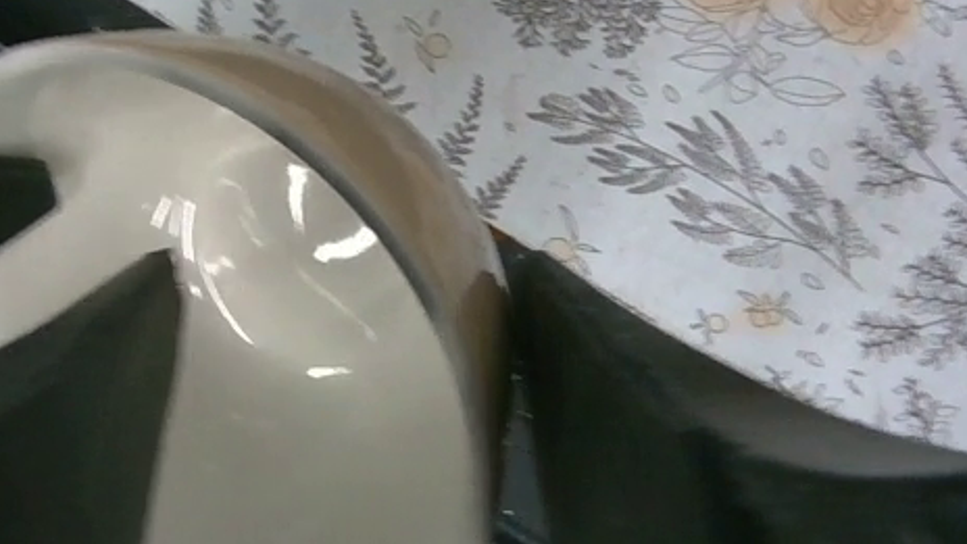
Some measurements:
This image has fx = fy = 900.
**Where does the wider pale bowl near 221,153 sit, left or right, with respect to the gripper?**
Left.

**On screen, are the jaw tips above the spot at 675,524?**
Yes.

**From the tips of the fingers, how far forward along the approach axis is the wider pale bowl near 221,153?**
3.5 centimetres along the approach axis.

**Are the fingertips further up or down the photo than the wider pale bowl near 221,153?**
The fingertips are further down in the photo.

